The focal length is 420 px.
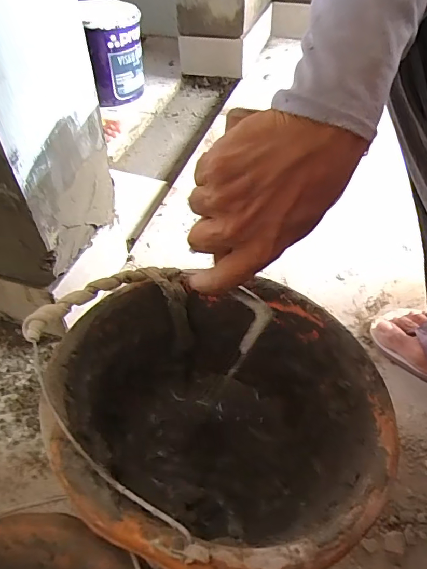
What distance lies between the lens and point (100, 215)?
0.530 meters

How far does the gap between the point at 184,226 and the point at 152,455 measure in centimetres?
39.8

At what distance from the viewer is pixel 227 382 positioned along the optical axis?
455 millimetres

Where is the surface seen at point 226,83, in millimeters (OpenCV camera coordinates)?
(34, -525, 1075)

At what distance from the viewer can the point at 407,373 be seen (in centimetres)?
51.9

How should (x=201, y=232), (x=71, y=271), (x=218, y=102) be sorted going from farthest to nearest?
1. (x=218, y=102)
2. (x=71, y=271)
3. (x=201, y=232)

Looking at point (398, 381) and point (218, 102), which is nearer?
point (398, 381)

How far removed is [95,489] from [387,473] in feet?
0.624

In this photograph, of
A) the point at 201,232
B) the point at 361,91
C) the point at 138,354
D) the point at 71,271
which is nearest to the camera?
the point at 361,91

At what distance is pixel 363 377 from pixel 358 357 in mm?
16

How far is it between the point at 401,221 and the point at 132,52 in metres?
0.697

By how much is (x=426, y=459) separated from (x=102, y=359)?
356mm

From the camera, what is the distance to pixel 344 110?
0.774 feet

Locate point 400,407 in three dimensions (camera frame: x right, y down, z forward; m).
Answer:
(0.220, 0.144, 0.492)

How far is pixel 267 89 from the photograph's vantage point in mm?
1069

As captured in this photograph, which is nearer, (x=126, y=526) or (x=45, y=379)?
(x=126, y=526)

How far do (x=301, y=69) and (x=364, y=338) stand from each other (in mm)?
398

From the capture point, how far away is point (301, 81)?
239mm

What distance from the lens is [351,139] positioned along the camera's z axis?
248mm

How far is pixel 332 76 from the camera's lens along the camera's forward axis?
0.766ft

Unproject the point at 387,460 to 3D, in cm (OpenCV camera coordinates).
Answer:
(12.0, 12.1, 28.9)

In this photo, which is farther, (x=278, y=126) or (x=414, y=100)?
(x=414, y=100)

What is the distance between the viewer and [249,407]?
0.441 m
